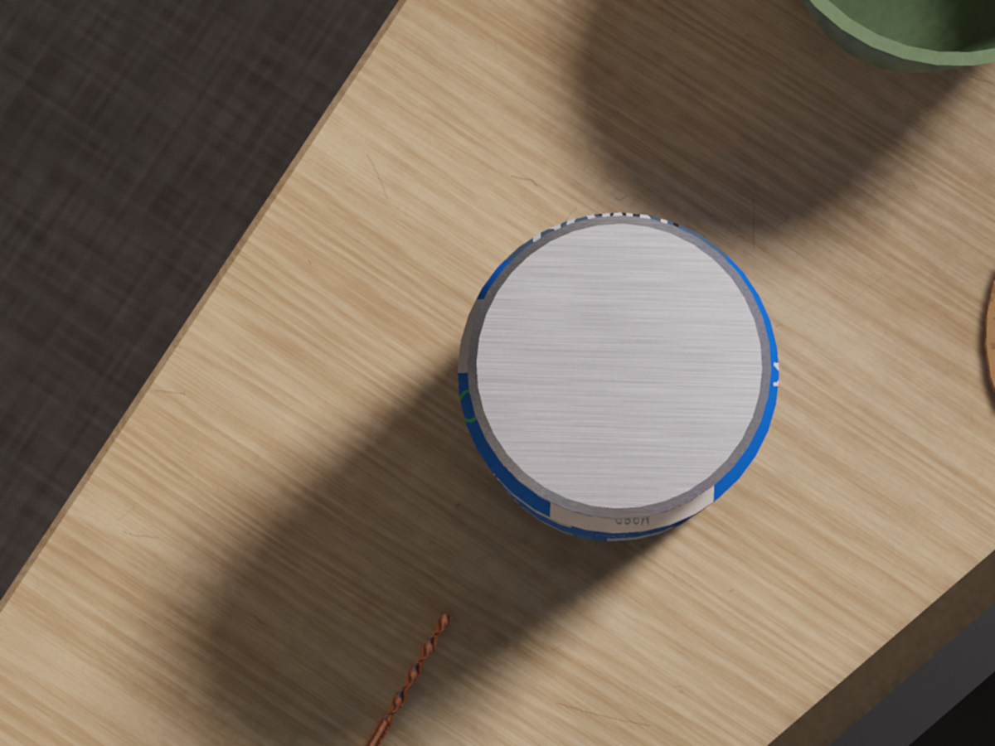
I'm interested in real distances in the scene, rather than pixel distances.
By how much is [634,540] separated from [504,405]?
0.464ft

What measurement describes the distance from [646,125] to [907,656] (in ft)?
0.531

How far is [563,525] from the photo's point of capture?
0.712m

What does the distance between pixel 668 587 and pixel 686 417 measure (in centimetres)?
14.1

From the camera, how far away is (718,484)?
690 millimetres

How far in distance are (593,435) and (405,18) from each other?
182 mm

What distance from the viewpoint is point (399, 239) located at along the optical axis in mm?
814

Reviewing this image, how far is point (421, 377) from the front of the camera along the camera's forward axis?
0.812 metres

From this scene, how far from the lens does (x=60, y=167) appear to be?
160.9 cm

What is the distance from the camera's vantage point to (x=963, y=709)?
799 millimetres

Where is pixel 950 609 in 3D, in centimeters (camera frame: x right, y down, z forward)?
(10.4, 5.4, 75.0)

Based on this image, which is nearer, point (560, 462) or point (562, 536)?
point (560, 462)

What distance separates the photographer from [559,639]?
806mm

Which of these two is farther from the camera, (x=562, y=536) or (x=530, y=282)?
(x=562, y=536)

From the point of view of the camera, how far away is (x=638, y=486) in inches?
26.46

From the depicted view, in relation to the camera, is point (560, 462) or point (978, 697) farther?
point (978, 697)

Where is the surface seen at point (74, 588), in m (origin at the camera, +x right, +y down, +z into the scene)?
(-0.105, 0.054, 0.810)
